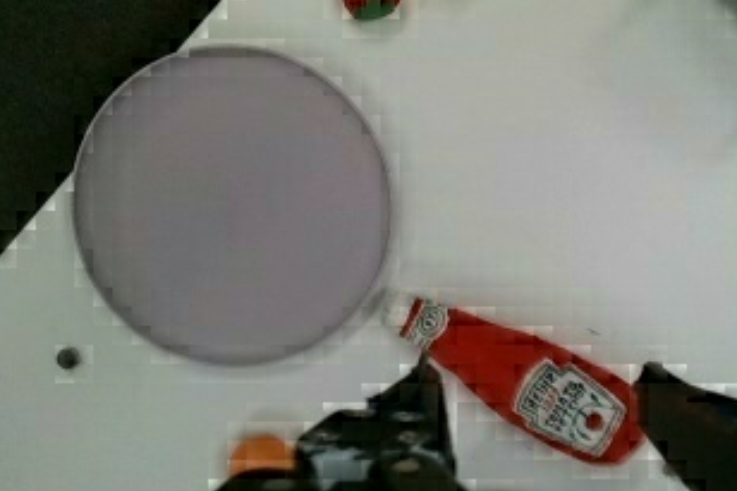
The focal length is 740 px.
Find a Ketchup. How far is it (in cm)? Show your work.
Position in the image: (553, 393)
Edges: (387, 312), (642, 440)
Apparent span = √((642 - 387)² + (440 - 312)²) = 285 px
True span ≈ 21.0 cm
Distance from the camera = focal length × true span / apparent span = 740 × 21.0 / 285 = 54.5 cm
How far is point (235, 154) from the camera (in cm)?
54.7
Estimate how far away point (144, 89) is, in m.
0.539
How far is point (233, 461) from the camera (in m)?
0.567
